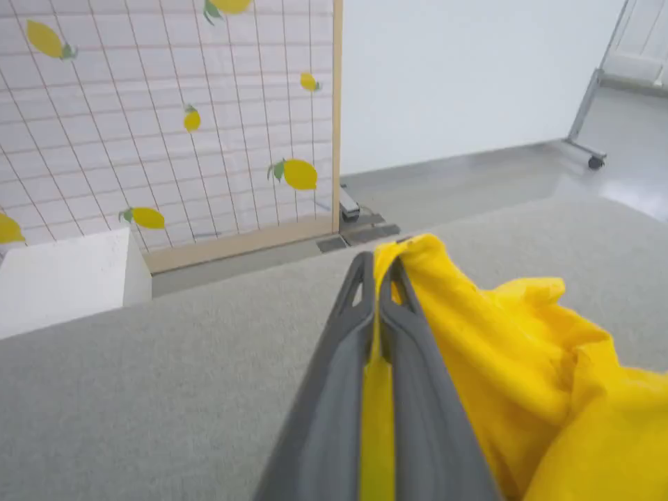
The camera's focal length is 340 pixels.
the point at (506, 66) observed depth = 105.3 cm
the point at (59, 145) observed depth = 60.4 cm
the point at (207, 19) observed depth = 56.7 cm
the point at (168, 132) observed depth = 65.6 cm
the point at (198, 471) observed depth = 20.3 cm
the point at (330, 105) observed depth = 73.8 cm
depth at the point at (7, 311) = 57.6 cm
